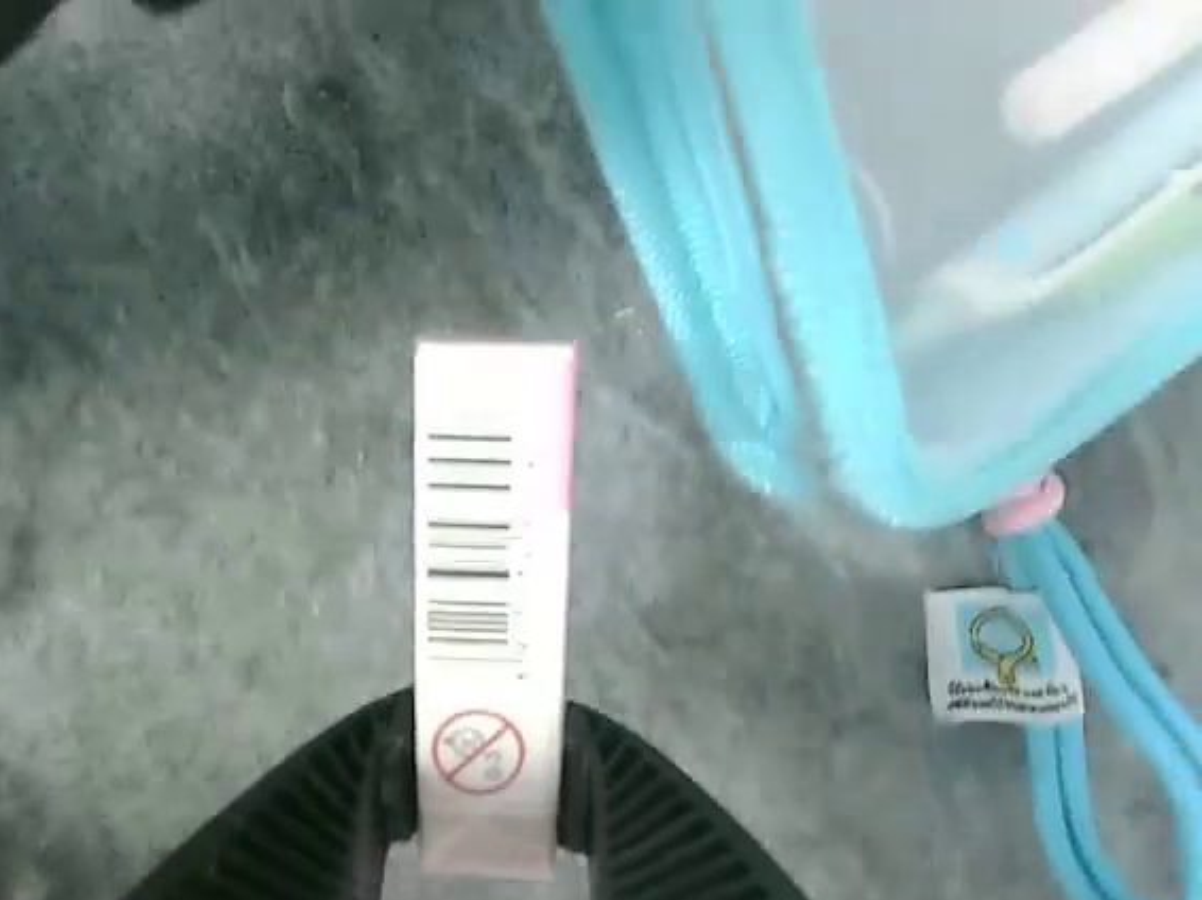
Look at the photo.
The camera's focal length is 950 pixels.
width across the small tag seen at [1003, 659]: 3.1 cm
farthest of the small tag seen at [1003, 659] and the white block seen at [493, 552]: The small tag
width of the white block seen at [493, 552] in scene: 1.7 cm
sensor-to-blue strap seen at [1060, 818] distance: 21.9 cm
